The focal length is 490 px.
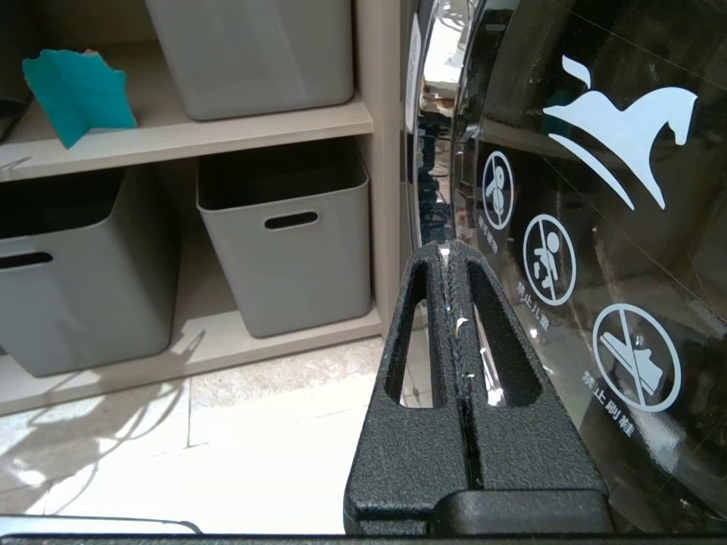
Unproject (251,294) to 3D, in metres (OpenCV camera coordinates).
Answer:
(-0.182, 0.037, 0.823)

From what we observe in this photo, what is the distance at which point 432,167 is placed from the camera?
40.8 cm

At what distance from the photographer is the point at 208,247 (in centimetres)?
107.8

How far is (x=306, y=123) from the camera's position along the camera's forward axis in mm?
664

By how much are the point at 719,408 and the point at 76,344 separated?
89.2 centimetres

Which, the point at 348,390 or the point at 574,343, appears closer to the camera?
the point at 574,343

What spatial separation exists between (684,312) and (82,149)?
679 mm

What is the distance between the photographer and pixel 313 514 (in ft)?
2.339

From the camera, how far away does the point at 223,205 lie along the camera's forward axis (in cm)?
88.2

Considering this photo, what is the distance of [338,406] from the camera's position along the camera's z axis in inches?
33.00

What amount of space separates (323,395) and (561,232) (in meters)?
0.666

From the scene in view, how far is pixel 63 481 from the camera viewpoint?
0.782m

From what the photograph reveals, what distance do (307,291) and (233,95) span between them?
1.095 ft

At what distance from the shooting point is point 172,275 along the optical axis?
983mm

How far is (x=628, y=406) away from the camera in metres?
0.229

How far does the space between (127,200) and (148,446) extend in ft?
1.281

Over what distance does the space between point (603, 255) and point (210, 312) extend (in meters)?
0.841

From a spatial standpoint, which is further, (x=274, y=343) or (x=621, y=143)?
(x=274, y=343)

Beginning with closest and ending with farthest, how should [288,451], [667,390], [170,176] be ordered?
1. [667,390]
2. [288,451]
3. [170,176]

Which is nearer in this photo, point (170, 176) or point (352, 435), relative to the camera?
point (352, 435)

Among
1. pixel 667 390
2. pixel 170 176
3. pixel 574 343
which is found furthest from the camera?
pixel 170 176

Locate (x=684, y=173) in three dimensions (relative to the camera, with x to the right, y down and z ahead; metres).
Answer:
(0.123, -0.038, 0.179)

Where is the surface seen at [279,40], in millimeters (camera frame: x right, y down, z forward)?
(-103, -285, 615)
